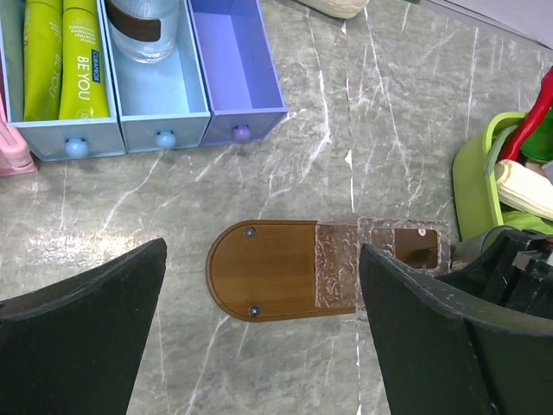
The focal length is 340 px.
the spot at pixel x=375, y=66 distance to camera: 484 millimetres
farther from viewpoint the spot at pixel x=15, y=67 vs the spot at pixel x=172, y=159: The spot at pixel x=172, y=159
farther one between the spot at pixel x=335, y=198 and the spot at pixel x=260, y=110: The spot at pixel x=335, y=198
